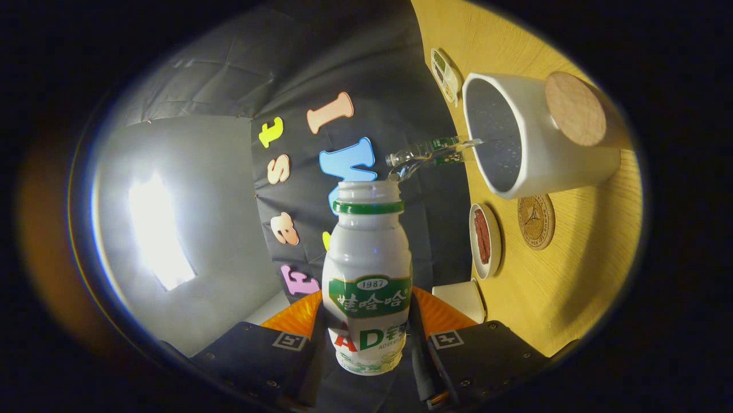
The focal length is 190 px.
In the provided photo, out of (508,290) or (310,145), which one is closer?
(508,290)

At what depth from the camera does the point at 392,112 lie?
69.3 cm

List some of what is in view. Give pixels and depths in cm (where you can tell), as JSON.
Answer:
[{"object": "small white juice bottle", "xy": [367, 252], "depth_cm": 8.9}, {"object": "small packet", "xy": [445, 74]}, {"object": "round brown coaster", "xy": [536, 222]}, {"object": "pale round wooden disc", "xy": [575, 107]}, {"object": "wooden table", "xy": [572, 287]}, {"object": "white cup", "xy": [538, 137]}]

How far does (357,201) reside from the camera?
0.093 meters

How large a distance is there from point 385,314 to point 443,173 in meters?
0.668

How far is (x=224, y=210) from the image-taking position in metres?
1.264

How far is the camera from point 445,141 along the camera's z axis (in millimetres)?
353

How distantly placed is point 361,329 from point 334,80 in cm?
115.4

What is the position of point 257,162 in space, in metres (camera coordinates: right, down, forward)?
(-0.807, -0.418, 1.121)

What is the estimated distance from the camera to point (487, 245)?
1.088ft

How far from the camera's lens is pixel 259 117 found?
3.469ft

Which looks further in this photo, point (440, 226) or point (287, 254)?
point (287, 254)

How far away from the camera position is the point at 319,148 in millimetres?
878

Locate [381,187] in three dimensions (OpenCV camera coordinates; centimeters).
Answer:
(0.5, -1.5, 9.3)

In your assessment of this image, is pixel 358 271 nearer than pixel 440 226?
Yes

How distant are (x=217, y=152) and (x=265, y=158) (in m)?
0.701

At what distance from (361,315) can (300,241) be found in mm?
1029

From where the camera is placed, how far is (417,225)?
2.391ft
